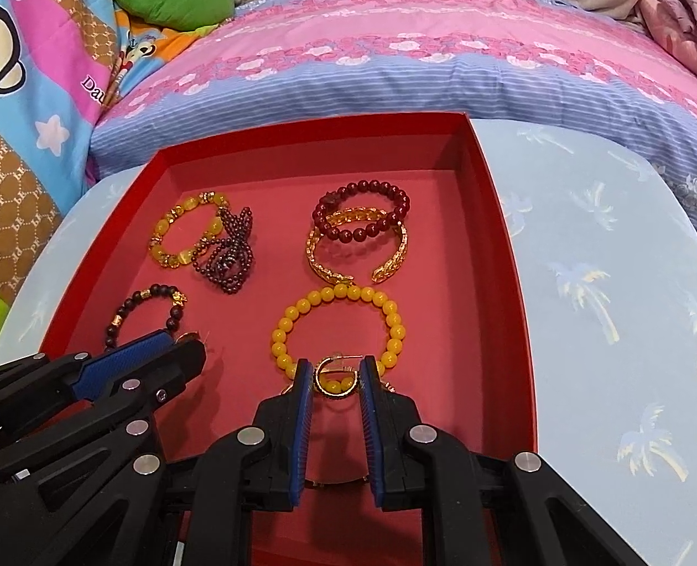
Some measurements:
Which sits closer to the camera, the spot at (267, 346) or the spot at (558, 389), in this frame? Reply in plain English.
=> Going with the spot at (558, 389).
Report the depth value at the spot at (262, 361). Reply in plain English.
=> It's roughly 16.9 centimetres from the lens.
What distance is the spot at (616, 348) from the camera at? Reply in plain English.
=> 13.8 centimetres, roughly.
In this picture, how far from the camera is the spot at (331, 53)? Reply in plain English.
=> 34.5 centimetres or so.
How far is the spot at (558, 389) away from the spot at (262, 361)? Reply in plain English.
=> The distance is about 14.8 centimetres.
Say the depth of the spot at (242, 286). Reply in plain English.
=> The spot at (242, 286) sits about 20.0 centimetres away.
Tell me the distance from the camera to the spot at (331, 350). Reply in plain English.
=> I'd estimate 16.7 centimetres.
